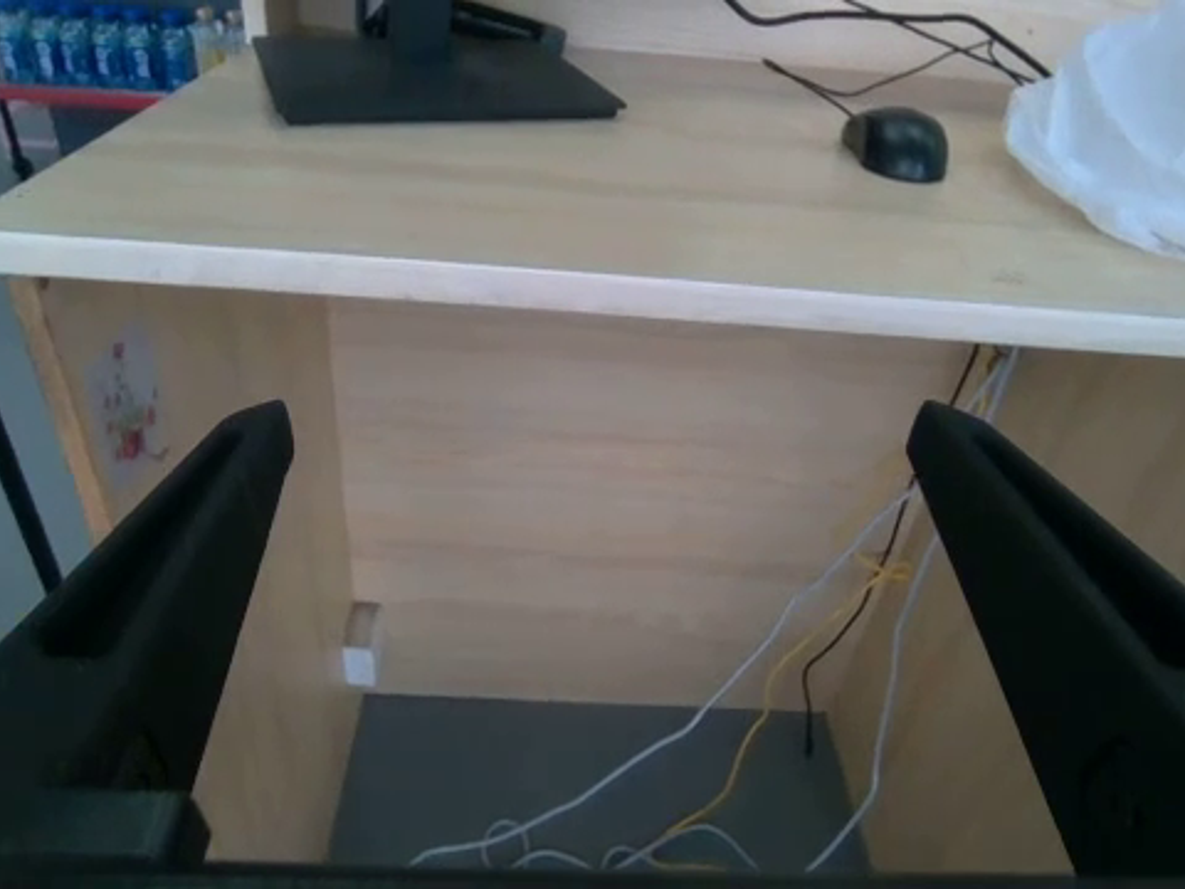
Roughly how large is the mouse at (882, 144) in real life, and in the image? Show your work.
Real span ≈ 6.0 cm
Endpoints: (845, 144), (946, 144)
Span in pixels = 946 - 845 = 101 px
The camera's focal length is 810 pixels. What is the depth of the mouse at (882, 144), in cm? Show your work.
Distance from the camera = focal length × real span / span in pixels = 810 × 6.0 / 101 = 48.1 cm
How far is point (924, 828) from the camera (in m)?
1.00
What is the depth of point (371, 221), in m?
0.37
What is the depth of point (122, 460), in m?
0.49
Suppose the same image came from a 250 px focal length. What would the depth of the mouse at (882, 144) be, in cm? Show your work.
Distance from the camera = focal length × real span / span in pixels = 250 × 6.0 / 101 = 14.9 cm
